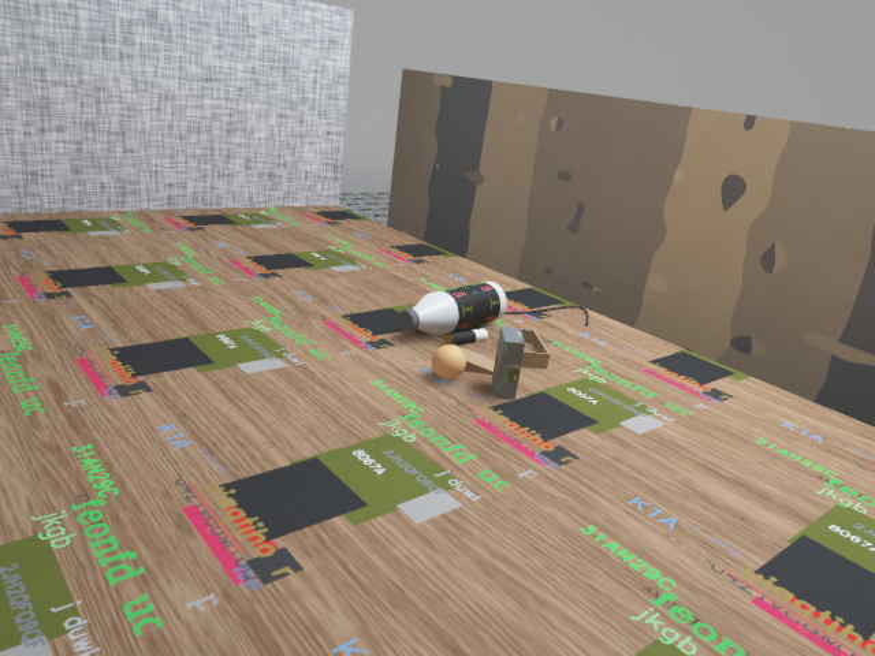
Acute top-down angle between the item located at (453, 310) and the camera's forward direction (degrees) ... 41
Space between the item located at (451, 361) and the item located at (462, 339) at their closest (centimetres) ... 7.9
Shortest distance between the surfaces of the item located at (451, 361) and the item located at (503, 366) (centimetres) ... 3.6
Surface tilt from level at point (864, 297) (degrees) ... 90
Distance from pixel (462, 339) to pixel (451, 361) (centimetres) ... 13.2
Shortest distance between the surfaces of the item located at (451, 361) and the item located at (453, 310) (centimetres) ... 8.4
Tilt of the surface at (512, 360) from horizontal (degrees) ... 90
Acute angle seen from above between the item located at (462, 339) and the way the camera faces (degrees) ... 52
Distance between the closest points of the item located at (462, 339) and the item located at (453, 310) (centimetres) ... 0.9
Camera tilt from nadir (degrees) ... 70
